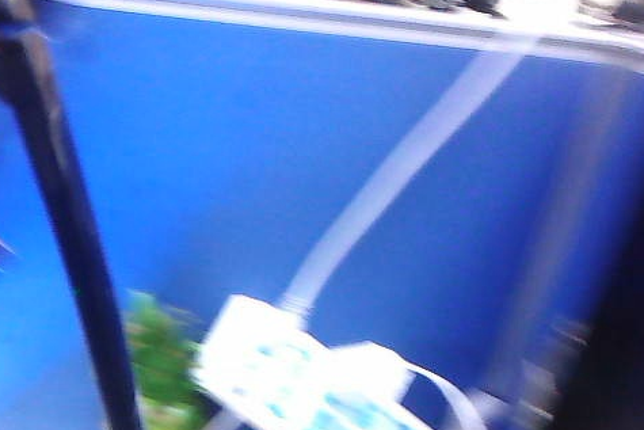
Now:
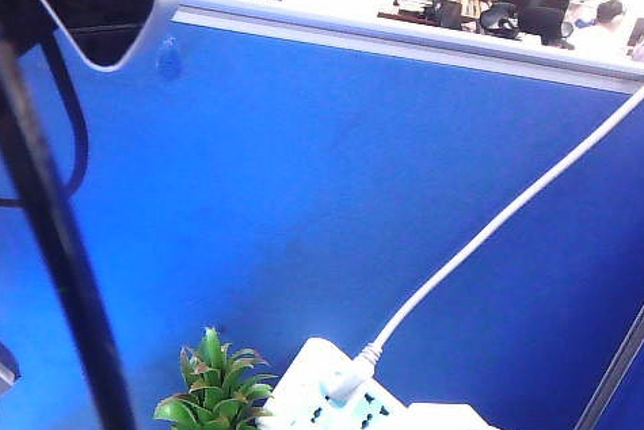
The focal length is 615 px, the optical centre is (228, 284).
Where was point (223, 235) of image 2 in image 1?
[150, 205]
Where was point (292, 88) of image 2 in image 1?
[199, 64]
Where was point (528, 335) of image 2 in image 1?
[442, 282]
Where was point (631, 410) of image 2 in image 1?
[541, 345]
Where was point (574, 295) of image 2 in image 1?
[479, 242]
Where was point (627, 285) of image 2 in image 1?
[526, 230]
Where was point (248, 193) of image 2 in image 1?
[170, 164]
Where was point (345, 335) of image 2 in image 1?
[274, 294]
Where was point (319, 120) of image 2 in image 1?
[227, 92]
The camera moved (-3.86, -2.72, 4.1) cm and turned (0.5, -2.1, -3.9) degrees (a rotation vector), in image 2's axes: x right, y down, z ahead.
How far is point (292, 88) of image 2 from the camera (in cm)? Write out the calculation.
Match in image 1: (199, 64)
Lens distortion: small
Without the rotation = (199, 64) rotated by (-0.5, 2.1, 3.9) degrees = (236, 69)
Disparity in x = 236 - 292 = -56 px
Pixels from centre = 236 - 228 = 8 px
Depth = (focal length * move right - pixels from centre * move ahead) / disparity = (615 * (-3.86) - 8 * 4.1) / (-56) = (-2373.9 - 32.8) / (-56) = -2406.7 / (-56) = 43.0 cm
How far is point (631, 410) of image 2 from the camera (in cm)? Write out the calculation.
Match in image 1: (541, 345)
Lens distortion: small
Without the rotation = (541, 345) rotated by (-0.5, 2.1, 3.9) degrees = (565, 374)
Disparity in x = 565 - 631 = -66 px
Pixels from centre = 565 - 228 = 337 px
Depth = (focal length * move right - pixels from centre * move ahead) / disparity = (615 * (-3.86) - 337 * 4.1) / (-66) = (-2373.9 - 1381.7) / (-66) = -3755.6 / (-66) = 56.9 cm
